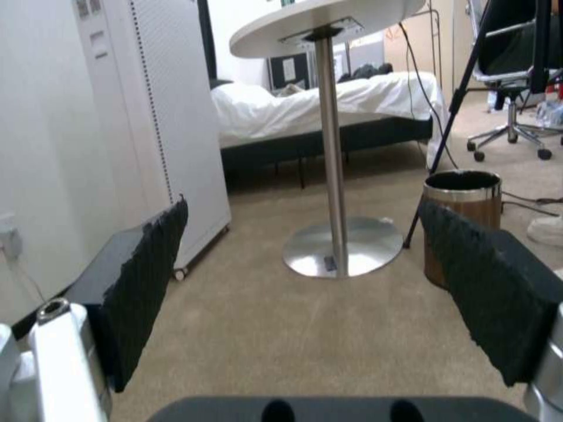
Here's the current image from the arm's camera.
Between the surface at 437,324 and the surface at 504,43, the distance is 1.63 meters.
The surface at 437,324 appears at a camera distance of 0.74 meters.
Along the camera's viewing axis, the surface at 379,136 is 1.86 meters out.
Of the surface at 216,215 and the surface at 270,293, the one farther from the camera is the surface at 216,215.
